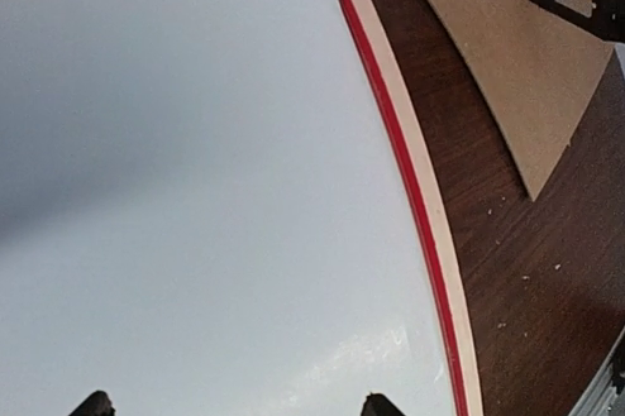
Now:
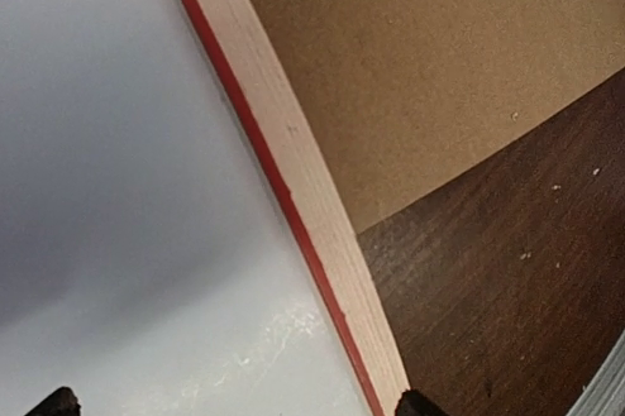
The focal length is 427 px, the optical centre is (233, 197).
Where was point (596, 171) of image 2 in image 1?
[558, 266]
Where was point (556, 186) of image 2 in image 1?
[525, 276]
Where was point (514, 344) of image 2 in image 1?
[492, 390]
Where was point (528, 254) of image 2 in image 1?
[503, 324]
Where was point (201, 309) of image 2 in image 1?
[310, 339]
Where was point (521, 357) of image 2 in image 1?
[498, 401]
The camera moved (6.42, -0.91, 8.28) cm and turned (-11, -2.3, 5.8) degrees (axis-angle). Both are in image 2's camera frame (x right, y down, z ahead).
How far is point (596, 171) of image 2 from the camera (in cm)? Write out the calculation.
Match in image 1: (558, 266)
Lens distortion: too large to triangulate
Depth ≈ 22.1 cm
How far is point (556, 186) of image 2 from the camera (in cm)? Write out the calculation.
Match in image 1: (525, 276)
Lens distortion: too large to triangulate
Depth ≈ 20.4 cm
